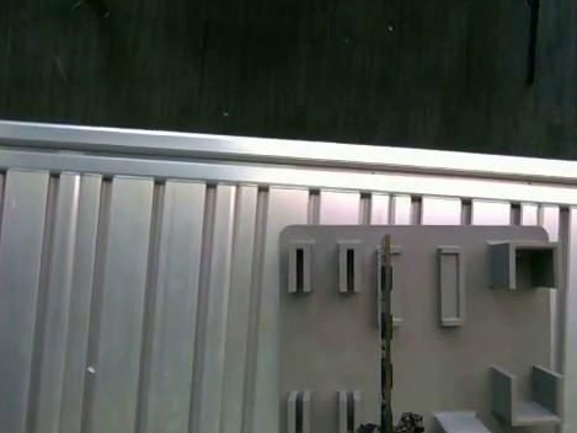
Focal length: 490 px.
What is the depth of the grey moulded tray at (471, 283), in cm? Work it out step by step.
Physical size ≈ 20.5 cm
Edge pixels: (279, 354), (549, 354)
Size in the image = 549 − 279 = 270 px
Distance = focal length × physical size / size in the image = 490 × 20.5 / 270 = 37.2 cm
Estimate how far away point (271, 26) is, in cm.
118.9
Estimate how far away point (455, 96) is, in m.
1.207
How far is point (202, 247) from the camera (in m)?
0.369
